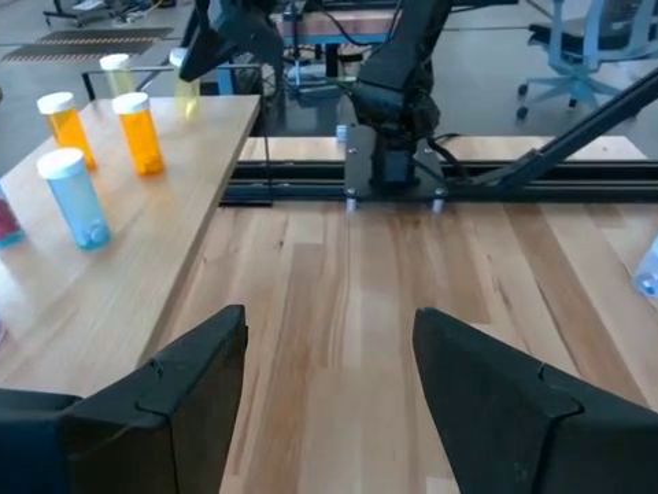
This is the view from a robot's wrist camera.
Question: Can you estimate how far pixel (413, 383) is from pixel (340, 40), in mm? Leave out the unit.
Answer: 1295

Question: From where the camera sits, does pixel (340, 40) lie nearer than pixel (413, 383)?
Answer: No

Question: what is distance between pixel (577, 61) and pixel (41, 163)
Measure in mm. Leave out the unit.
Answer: 2944

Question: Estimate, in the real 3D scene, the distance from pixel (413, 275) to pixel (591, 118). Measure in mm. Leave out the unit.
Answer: 269

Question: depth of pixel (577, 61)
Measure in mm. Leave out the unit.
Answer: 2554

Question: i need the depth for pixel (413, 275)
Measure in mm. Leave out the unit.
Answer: 472

